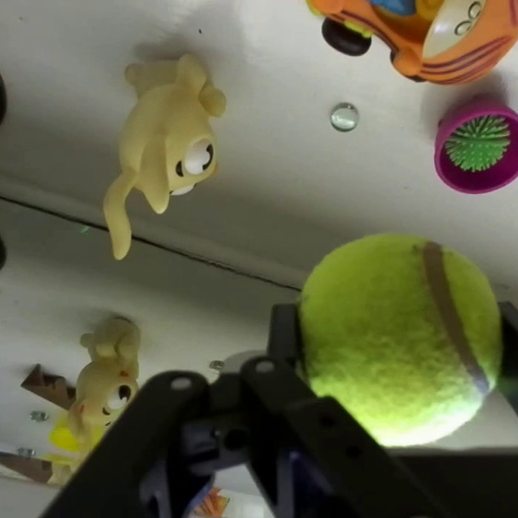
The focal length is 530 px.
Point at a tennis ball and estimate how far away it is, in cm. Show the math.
Pixel: (388, 352)
Edges: (302, 345), (501, 334)
Span in pixels = sqrt((501 - 302)**2 + (345 - 334)**2) = 199 px
Actual span ~ 5.4 cm
Depth = focal length * actual span / span in pixels = 530 * 5.4 / 199 = 14.4 cm
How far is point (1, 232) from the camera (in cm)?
44.5
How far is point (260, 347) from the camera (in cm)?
53.5
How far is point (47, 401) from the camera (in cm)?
63.0
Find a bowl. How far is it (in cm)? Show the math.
Pixel: (493, 180)
Edges: (442, 118), (517, 176)
Span in pixels = sqrt((517 - 442)**2 + (176 - 118)**2) = 95 px
Actual span ~ 6.1 cm
Depth = focal length * actual span / span in pixels = 530 * 6.1 / 95 = 34.0 cm
